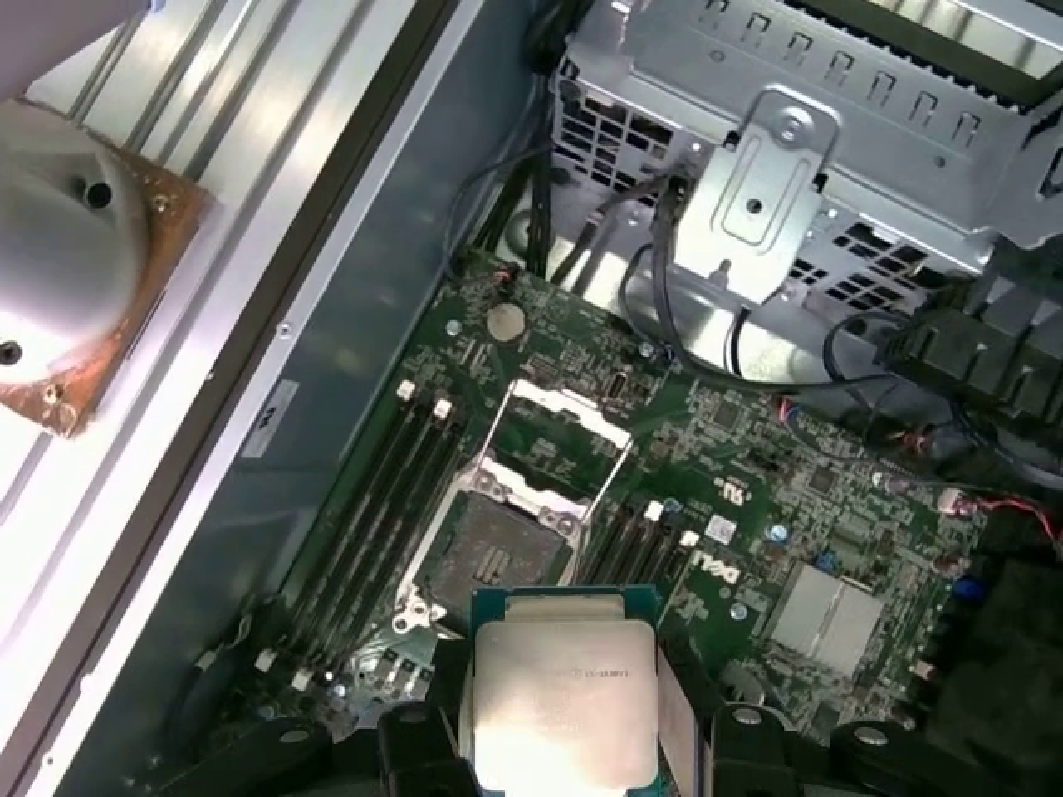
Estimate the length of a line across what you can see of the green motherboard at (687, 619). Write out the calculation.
Physical span: about 29.7 cm
Endpoints: (352, 452), (883, 716)
Span in pixels = sqrt((883 - 352)^2 + (716 - 452)^2) = 593 px
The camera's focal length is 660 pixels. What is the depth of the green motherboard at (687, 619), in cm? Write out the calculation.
Depth = focal length * physical span / span in pixels = 660 * 29.7 / 593 = 33.1 cm
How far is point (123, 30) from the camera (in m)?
0.382
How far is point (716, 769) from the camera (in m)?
0.095
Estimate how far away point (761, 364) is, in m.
0.355
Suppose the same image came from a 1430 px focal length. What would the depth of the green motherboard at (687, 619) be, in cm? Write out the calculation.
Depth = focal length * physical span / span in pixels = 1430 * 29.7 / 593 = 71.6 cm
